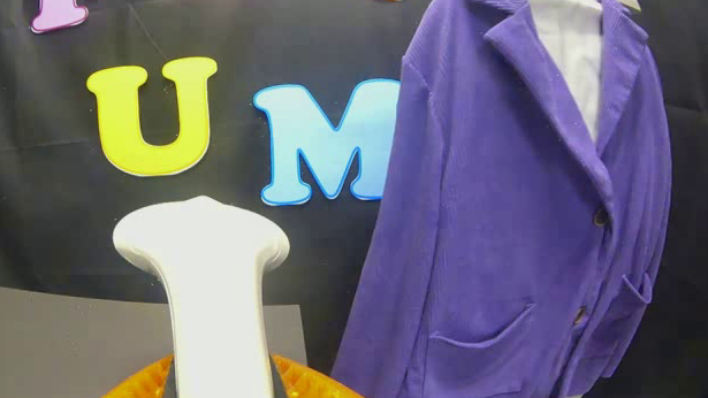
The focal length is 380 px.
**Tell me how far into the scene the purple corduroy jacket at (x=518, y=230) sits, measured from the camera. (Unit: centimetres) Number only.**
34.9

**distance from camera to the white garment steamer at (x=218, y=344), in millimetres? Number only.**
114

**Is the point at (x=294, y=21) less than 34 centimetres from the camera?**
no

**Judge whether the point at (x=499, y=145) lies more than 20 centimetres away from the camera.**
yes

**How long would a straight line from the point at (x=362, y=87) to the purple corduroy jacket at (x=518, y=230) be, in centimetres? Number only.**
64.0

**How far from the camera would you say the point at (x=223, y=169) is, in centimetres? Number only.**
85.8

